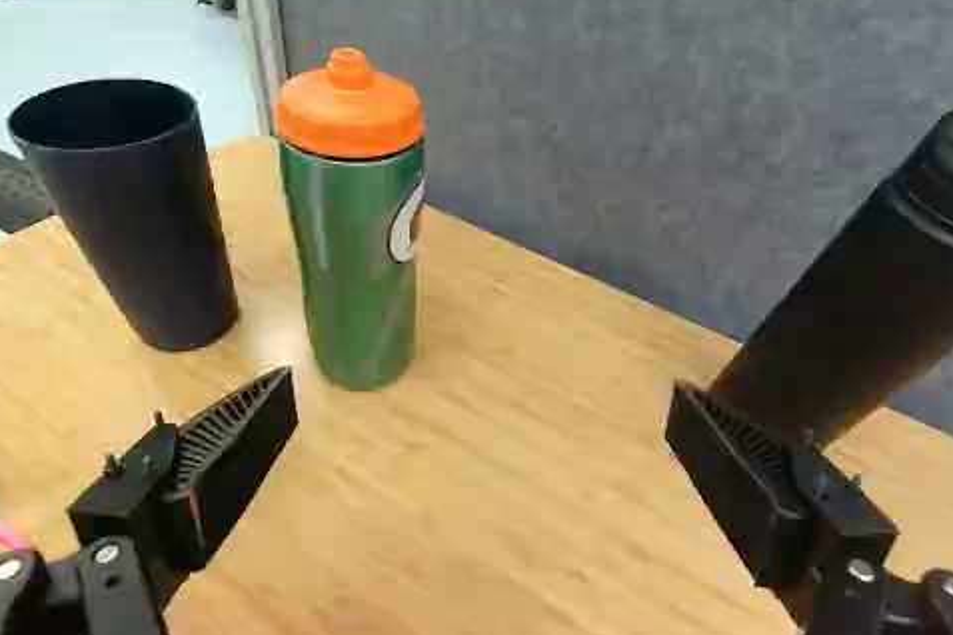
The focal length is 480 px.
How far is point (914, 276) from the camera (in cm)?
21.0
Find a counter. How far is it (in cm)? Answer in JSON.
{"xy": [510, 544], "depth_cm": 28.4}
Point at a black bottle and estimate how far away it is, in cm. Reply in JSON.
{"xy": [894, 296], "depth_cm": 21.9}
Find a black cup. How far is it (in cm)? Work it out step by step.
Position in the image: (140, 214)
Edges: (78, 246), (209, 166)
Apparent size = √((209 - 78)² + (246 - 166)²) = 153 px
Actual size ≈ 8.7 cm
Distance from the camera = focal length · actual size / apparent size = 480 · 8.7 / 153 = 27.3 cm
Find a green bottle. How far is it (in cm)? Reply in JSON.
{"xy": [354, 264], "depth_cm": 26.3}
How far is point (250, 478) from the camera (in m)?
0.148
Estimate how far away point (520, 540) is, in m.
0.286
